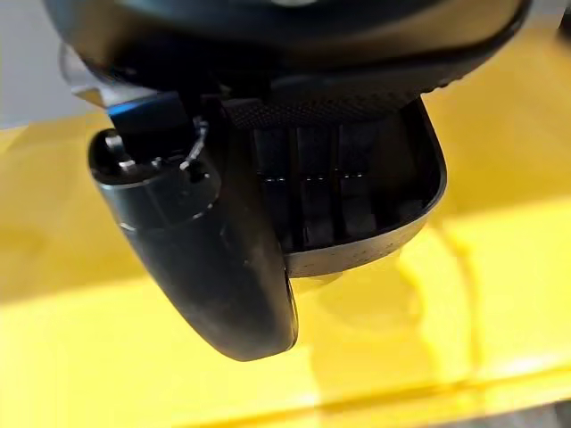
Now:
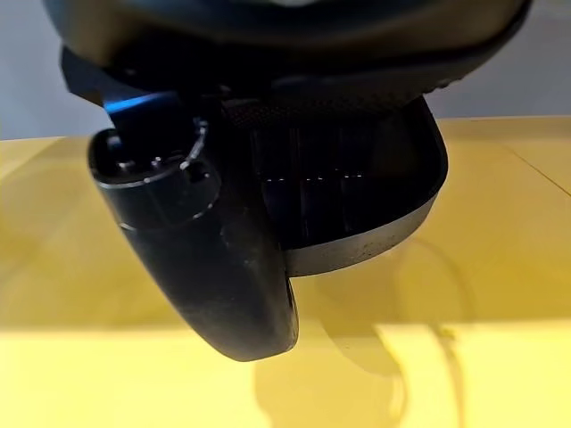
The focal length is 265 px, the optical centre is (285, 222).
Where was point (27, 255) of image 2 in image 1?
[27, 240]
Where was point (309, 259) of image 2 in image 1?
on the gripper
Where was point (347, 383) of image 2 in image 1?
[320, 299]
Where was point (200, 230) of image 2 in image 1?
on the gripper
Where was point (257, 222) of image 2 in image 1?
on the gripper
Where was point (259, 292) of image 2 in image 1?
on the gripper
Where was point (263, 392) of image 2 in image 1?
hidden
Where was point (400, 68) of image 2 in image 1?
on the gripper
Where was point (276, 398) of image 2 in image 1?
hidden
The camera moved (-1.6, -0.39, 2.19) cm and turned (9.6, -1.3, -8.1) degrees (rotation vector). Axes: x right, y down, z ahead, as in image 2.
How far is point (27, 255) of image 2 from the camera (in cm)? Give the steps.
Match in image 1: (27, 240)
Lens distortion: small
Corrected for the turn = (27, 240) rotated by (-9.6, 1.3, 8.1) degrees = (32, 248)
Disparity in y = 248 - 255 = -7 px, too small to triangulate
Estimated depth ≈ 24.3 cm
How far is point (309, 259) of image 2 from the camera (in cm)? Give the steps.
Match in image 1: it moves with the camera, so can't triangulate
Estimated depth ≈ 8.3 cm
